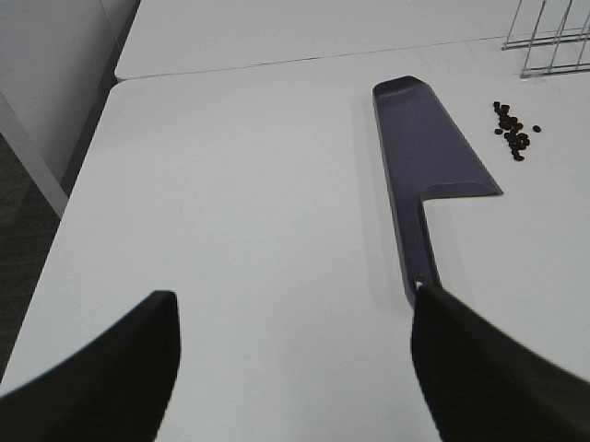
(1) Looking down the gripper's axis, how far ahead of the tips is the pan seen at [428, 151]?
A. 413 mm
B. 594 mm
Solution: A. 413 mm
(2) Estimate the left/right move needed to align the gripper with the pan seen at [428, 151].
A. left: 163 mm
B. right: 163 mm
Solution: B. right: 163 mm
